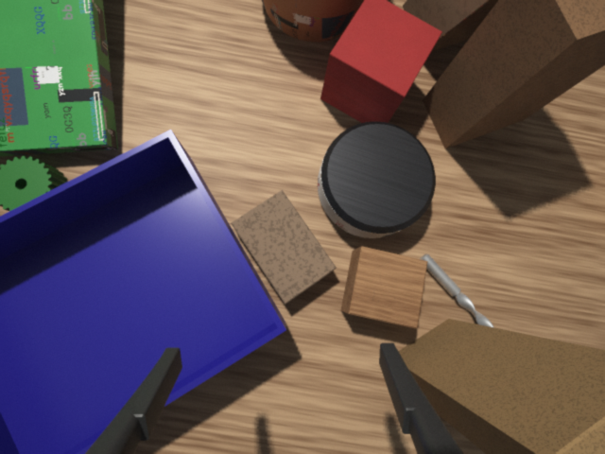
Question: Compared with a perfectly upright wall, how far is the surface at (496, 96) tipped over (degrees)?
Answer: 0 degrees

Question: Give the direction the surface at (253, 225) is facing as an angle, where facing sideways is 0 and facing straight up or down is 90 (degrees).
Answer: 90 degrees

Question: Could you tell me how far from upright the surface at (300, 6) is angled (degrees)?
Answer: 5 degrees

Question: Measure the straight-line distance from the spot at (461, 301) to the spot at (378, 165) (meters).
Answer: 0.12 m

